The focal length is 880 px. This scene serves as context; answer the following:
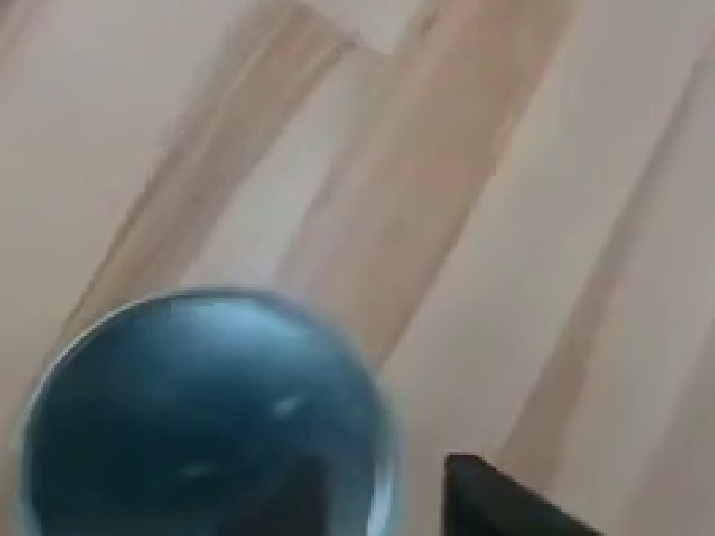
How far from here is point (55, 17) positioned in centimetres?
23.8

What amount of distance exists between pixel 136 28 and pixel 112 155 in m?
0.036

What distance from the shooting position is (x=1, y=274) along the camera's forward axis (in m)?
0.231

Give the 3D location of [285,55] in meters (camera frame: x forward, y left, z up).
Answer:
(0.256, 0.021, 0.060)

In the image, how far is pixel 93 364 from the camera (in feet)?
0.484

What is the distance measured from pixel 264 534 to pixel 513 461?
20.4 centimetres

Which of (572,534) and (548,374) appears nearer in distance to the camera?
(572,534)

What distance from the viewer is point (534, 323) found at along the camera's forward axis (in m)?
0.275

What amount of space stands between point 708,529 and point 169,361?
216 mm

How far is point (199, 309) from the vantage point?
153 millimetres

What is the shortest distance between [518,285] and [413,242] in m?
0.037

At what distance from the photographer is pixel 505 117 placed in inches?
10.83

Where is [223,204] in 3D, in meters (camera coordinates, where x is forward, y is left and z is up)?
(0.249, 0.038, 0.018)

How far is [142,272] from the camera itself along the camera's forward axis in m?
0.242

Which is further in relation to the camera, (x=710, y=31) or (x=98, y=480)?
(x=710, y=31)

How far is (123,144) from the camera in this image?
242 mm

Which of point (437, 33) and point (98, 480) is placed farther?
point (437, 33)
